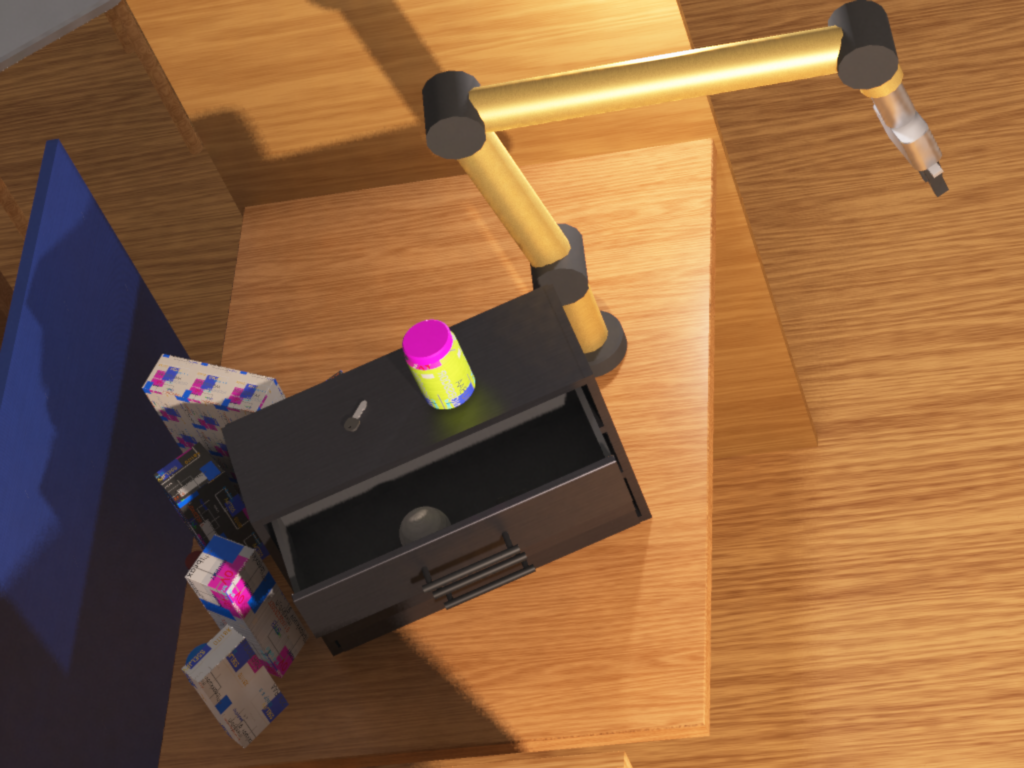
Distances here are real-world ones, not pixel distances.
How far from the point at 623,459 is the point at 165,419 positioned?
63.3 cm

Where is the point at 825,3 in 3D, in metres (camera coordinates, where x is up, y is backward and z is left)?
(0.743, -5.211, -0.612)

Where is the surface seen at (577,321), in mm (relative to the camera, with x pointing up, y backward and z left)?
(86, -3688, -90)

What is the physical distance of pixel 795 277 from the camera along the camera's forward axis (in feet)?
15.79

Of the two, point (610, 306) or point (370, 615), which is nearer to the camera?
point (370, 615)

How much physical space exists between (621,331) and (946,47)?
1.57 meters

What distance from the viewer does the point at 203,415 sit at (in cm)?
355.6

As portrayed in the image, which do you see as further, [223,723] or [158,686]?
[158,686]

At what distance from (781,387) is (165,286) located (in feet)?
4.57

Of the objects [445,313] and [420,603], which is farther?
[445,313]

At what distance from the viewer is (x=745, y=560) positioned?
14.671ft

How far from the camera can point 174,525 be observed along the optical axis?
434.7 centimetres

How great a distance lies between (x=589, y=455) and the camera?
339.2 centimetres

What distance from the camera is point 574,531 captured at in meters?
3.44

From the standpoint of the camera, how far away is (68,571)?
154.59 inches

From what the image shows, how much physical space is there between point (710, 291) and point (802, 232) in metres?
1.11

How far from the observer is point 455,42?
12.608 feet
